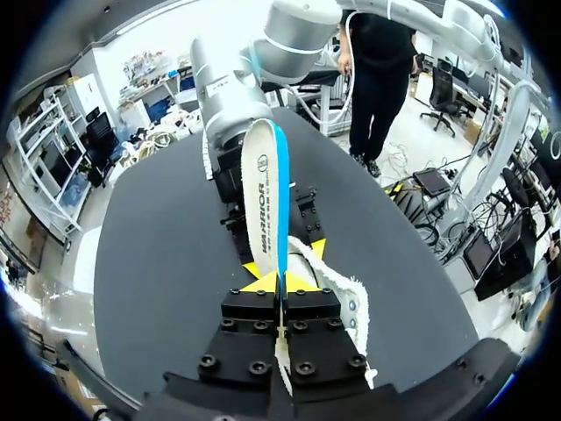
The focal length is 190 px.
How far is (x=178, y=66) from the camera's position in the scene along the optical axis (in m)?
2.655

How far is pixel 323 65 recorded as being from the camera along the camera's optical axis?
43.50 inches

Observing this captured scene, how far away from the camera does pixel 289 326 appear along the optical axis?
0.067m

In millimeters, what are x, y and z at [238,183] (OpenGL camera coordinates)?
(-40, 21, -168)

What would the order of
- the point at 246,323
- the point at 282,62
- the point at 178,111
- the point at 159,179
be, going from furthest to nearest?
the point at 178,111, the point at 159,179, the point at 282,62, the point at 246,323

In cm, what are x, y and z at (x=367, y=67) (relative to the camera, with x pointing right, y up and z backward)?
(48.6, 79.5, -74.9)

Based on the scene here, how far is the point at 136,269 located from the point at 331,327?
1.239 feet

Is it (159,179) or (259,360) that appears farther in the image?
(159,179)

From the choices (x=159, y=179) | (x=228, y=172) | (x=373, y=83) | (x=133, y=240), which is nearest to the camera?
(x=228, y=172)

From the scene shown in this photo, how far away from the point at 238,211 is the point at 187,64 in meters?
4.350

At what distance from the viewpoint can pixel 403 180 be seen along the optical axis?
1.025 meters

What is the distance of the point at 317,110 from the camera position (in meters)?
1.532

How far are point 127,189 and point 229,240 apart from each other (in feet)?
1.410

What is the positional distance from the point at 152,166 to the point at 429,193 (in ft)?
4.152

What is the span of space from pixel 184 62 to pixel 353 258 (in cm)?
449.5

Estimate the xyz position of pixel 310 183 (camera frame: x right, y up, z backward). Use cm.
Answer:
(5.4, 4.4, -34.9)

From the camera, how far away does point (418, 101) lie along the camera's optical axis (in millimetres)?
2574

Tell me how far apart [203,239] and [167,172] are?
270 mm

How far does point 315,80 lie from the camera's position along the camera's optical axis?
1.025m

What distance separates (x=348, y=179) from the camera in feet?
1.139

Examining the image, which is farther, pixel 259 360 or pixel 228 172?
pixel 228 172

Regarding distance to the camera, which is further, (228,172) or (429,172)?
(429,172)

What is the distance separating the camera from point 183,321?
21.2cm
